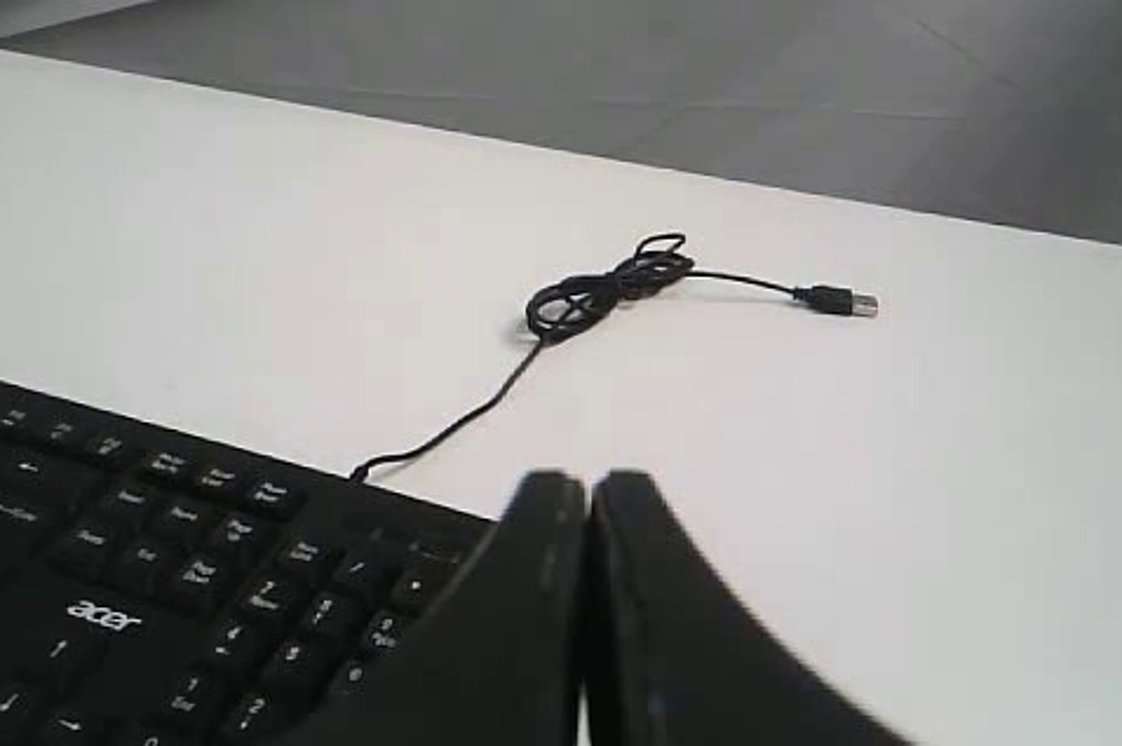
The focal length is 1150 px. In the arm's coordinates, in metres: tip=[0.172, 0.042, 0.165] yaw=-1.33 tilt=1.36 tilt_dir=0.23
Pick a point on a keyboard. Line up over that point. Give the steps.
Keyboard: at (80, 597)
Going straight down, the gripper lands: below the image
Error right in the image ≈ -0.127 m
Error up in the image ≈ 0.151 m
Image right, in the arm's axes = (cos(yaw), sin(yaw)) = (cos(-1.33), sin(-1.33)) = (0.238, -0.971)
Image up, in the arm's axes = (-sin(yaw), cos(yaw)) = (0.971, 0.238)
Move = error right × image right + error up × image up = -0.127 × (0.238, -0.971) + 0.151 × (0.971, 0.238) = (0.116, 0.159) m
New position = tip + move = (0.172, 0.042) + (0.116, 0.159) = (0.288, 0.201) m
Length of the move = √(0.116² + 0.159²) = 0.197 m
Lined up to begin with (within 0.02 m)? 0.197 ≥ 0.02, so no
